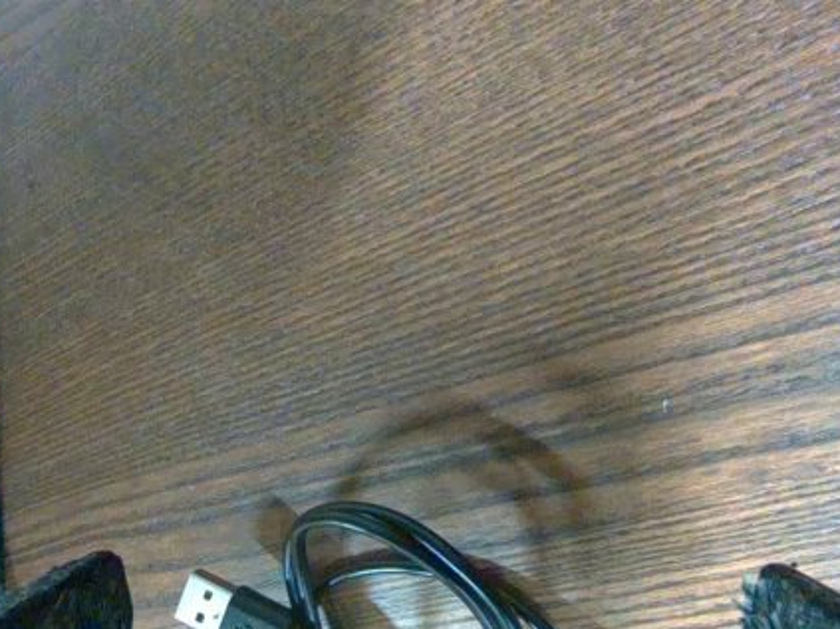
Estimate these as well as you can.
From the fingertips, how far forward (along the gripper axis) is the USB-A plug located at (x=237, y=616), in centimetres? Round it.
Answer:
4
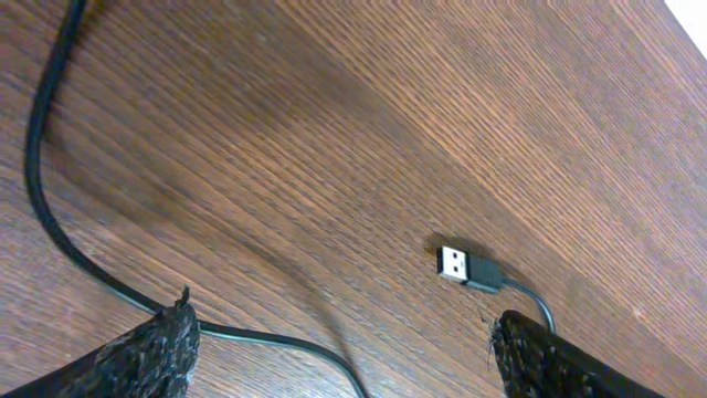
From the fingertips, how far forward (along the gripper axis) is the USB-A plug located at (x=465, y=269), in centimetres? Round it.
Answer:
5
